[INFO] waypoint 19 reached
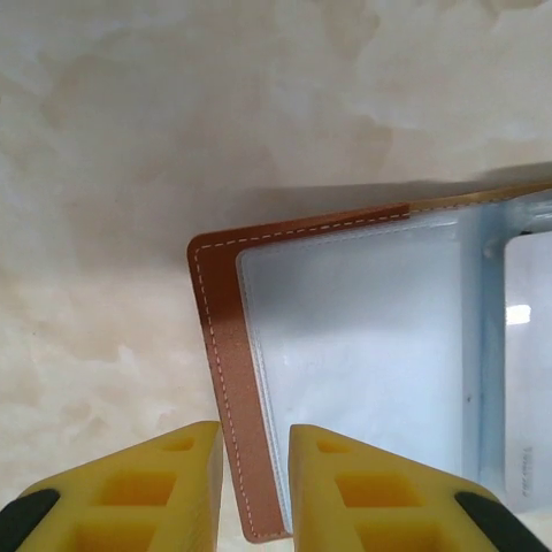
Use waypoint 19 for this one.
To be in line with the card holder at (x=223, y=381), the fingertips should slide 9 mm left.
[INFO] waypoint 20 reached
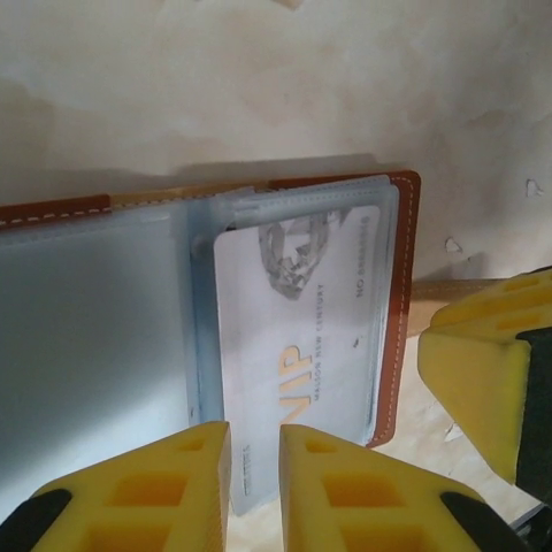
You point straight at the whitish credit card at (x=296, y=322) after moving 11 mm right and 7 mm up.
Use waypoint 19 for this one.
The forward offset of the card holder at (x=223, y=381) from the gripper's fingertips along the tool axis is 36 mm.
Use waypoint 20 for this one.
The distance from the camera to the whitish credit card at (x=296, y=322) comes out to 124 mm.
